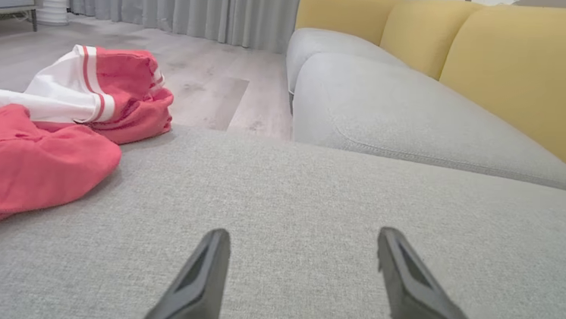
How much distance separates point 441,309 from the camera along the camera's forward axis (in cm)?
7.0

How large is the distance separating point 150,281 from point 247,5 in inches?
146.03

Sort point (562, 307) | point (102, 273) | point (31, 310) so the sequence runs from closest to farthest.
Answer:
1. point (31, 310)
2. point (102, 273)
3. point (562, 307)

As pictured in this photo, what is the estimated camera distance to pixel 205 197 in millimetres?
306

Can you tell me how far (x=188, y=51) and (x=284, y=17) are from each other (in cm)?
110.5

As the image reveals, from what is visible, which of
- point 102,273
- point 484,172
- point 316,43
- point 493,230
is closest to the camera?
point 102,273

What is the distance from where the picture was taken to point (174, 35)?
352.4 centimetres

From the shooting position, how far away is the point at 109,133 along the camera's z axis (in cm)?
37.4

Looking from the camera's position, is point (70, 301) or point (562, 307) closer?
point (70, 301)

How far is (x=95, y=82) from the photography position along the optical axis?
385 millimetres

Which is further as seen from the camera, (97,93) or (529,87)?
(529,87)

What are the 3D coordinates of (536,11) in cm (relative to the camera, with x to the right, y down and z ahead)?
(79.9, -46.9, 117.8)

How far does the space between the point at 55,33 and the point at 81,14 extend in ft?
3.70

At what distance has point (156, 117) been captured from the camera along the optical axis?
402 millimetres

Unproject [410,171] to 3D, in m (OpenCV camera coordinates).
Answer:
(0.156, 0.014, 0.449)

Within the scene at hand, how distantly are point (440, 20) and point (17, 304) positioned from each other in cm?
193.8

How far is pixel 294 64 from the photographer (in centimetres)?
191.0

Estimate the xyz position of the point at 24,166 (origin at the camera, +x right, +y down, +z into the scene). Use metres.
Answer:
(-0.171, 0.005, 0.252)

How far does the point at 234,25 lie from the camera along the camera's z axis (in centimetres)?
368.7

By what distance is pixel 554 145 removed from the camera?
34.33 inches

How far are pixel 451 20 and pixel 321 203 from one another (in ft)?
5.45

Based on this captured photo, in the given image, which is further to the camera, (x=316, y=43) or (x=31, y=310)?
(x=316, y=43)

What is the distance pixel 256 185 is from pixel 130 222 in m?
0.11
